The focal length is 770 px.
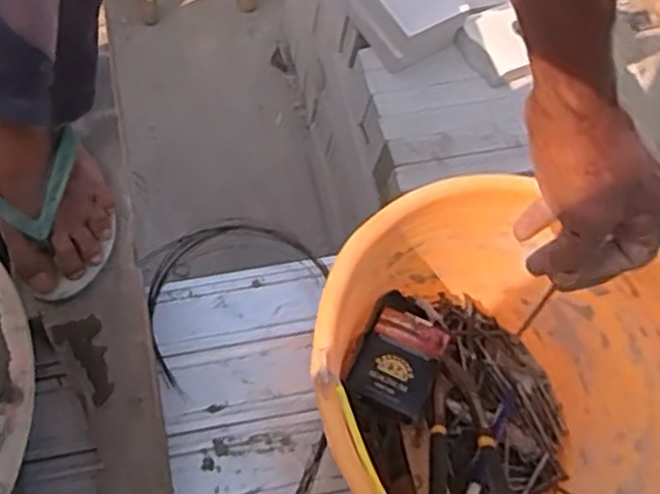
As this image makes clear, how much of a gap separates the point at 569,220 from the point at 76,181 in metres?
0.430

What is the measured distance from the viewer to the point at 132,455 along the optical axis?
0.636m

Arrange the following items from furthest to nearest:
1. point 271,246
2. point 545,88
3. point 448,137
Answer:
1. point 271,246
2. point 448,137
3. point 545,88

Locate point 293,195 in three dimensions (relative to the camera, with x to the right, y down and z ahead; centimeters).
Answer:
(-13.6, -18.1, 266.8)

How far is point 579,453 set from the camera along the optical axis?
0.728 m

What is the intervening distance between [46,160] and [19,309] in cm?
22.3

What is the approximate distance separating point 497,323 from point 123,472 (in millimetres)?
375

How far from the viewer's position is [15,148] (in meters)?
0.657

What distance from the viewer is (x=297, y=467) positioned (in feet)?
2.402

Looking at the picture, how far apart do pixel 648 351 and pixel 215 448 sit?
1.233 ft

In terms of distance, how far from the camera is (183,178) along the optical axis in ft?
8.619

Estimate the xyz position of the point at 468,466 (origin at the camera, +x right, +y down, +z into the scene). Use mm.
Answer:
(111, 182, 681)

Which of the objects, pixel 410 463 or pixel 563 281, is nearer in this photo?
pixel 563 281

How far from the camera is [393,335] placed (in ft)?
2.263

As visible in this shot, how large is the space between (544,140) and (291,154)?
7.455 ft

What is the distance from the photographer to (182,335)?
77.0cm

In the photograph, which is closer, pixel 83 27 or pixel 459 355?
pixel 83 27

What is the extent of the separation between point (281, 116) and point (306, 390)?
2136mm

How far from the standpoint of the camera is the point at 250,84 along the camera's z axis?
2872mm

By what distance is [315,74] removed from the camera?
2572mm

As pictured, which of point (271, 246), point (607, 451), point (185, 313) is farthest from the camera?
point (271, 246)

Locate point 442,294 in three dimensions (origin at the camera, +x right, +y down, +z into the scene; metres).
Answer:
(0.103, 0.045, 0.771)
